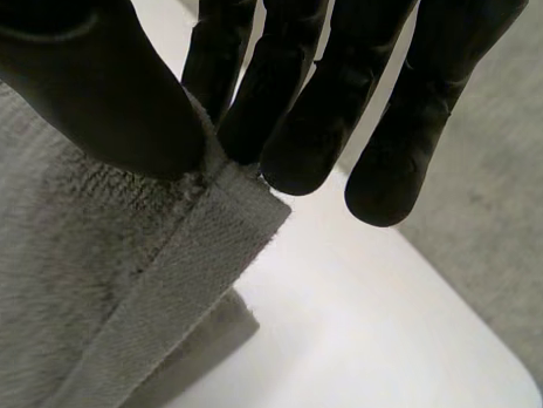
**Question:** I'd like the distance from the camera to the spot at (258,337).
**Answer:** 385mm.

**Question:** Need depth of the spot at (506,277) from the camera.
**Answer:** 621mm.

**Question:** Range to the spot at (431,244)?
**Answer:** 661mm.

